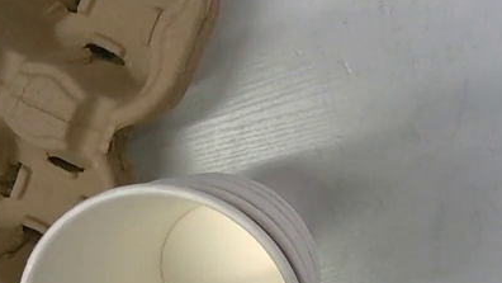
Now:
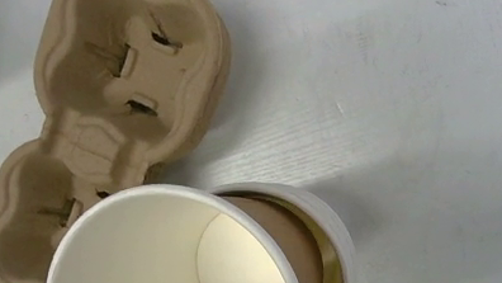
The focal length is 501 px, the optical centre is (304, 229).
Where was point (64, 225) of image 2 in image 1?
[6, 195]
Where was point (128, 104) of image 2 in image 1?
[88, 48]
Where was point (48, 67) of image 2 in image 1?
out of view
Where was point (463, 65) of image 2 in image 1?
[496, 23]
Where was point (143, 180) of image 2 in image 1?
[108, 149]
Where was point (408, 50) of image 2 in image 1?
[433, 0]
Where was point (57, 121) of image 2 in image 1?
out of view
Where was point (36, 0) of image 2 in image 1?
out of view
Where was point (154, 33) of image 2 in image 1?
out of view
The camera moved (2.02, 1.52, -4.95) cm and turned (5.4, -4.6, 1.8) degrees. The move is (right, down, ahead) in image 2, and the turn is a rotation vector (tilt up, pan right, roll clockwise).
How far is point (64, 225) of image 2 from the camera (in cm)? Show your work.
Match in image 1: (6, 195)
Lens distortion: small
Corrected for the turn = (6, 195) rotated by (-5.4, 4.6, -1.8) degrees = (58, 251)
Shift in y = 251 - 225 = 26 px
Pixels from centre = 251 - 229 = 22 px
Depth = (focal length * move down - pixels from centre * move ahead) / shift = (501 * 1.52 - 22 * (-4.95)) / 26 = (761.52 - (-108.9)) / 26 = 870.42 / 26 = 33.5 cm
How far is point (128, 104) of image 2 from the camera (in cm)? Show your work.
Match in image 1: (88, 48)
Lens distortion: small
Corrected for the turn = (88, 48) rotated by (-5.4, 4.6, -1.8) degrees = (135, 110)
Shift in x = 135 - 128 = 7 px, too small to triangulate
Estimated depth ~ 32.7 cm
